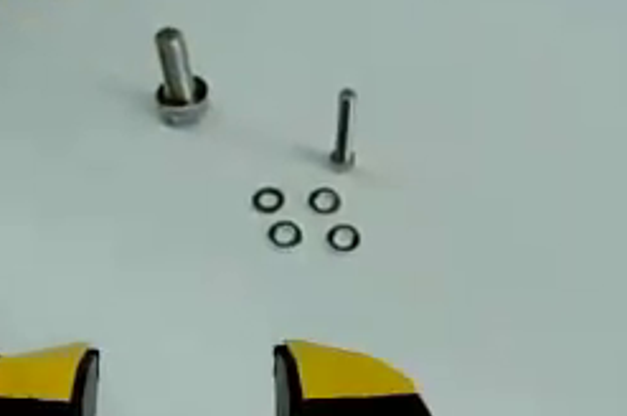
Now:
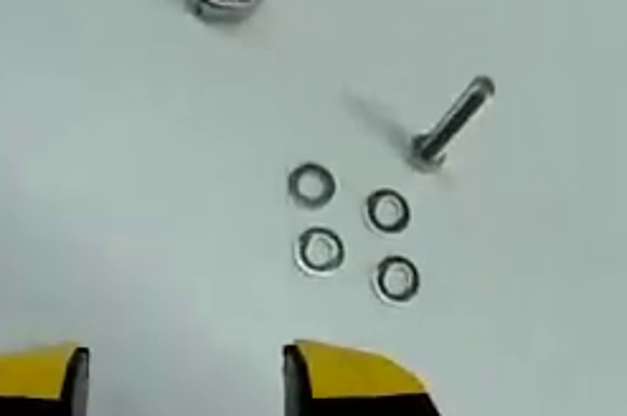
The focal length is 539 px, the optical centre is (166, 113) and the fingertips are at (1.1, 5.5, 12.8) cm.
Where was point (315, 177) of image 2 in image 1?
[270, 194]
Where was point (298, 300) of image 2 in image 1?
[274, 270]
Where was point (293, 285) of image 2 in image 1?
[269, 261]
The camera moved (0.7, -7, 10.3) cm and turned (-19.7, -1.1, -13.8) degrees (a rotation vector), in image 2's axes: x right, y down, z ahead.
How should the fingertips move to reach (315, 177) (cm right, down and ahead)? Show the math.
In image 1: (270, 194)
Lens distortion: small
Corrected for the turn = (270, 194) rotated by (19.7, 1.1, 13.8) degrees = (281, 33)
Disparity in y = 33 − 177 = -144 px
Pixels from centre = 33 − 113 = -80 px
Depth = (focal length × move down − pixels from centre × move ahead) ÷ disparity = (539 × (-7) − (-80) × 10.3) ÷ (-144) = (-3773 − (-824)) ÷ (-144) = -2949 ÷ (-144) = 20.5 cm
Right of the camera ≈ 5.9 cm
Down from the camera ≈ 2.5 cm
Offset = (right, down, depth) − fingertips = (5.9, 2.5, 20.5) − (1.1, 5.5, 12.8) = (4.8, -3.0, 7.7) cm
Between the fingers? no
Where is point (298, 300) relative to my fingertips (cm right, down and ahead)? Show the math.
In image 1: (274, 270)
Lens distortion: significant, but it mostly cancels in the depth
Corrected for the turn = (274, 270) rotated by (19.7, 1.1, 13.8) degrees = (262, 104)
Disparity in y = 104 − 300 = -196 px
Pixels from centre = 104 − 113 = -9 px
Depth = (focal length × move down − pixels from centre × move ahead) ÷ disparity = (539 × (-7) − (-9) × 10.3) ÷ (-196) = (-3773 − (-92.7)) ÷ (-196) = -3680.3 ÷ (-196) = 18.8 cm
Right of the camera ≈ 4.9 cm
Down from the camera ≈ 7.0 cm
Offset = (right, down, depth) − fingertips = (4.9, 7.0, 18.8) − (1.1, 5.5, 12.8) = (3.8, 1.5, 6.0) cm
Between the fingers? no
